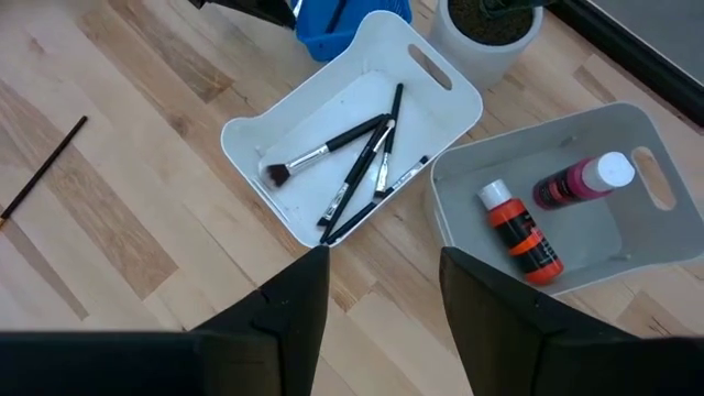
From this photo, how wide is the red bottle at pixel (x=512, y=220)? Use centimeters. Approx. 3 cm.
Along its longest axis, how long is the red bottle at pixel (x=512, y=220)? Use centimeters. Approx. 10 cm.
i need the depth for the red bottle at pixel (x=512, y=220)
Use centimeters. Approx. 33 cm.
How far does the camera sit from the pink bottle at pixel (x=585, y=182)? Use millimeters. Approx. 282 mm.
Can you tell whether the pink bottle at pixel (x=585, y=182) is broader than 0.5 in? Yes.
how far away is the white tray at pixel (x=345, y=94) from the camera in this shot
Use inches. Approx. 15 in.
